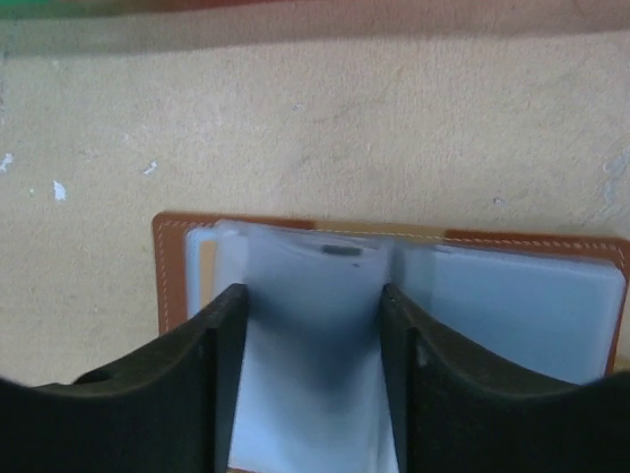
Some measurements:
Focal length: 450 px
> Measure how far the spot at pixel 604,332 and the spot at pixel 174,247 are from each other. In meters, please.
approx 0.146m
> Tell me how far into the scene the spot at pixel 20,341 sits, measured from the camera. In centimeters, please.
Around 18.0cm.
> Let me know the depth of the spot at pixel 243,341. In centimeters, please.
13.2cm from the camera.
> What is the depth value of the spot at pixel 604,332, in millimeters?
About 137mm.
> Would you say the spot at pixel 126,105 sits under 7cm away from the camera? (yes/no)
no
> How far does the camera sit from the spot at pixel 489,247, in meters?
0.147m or so.
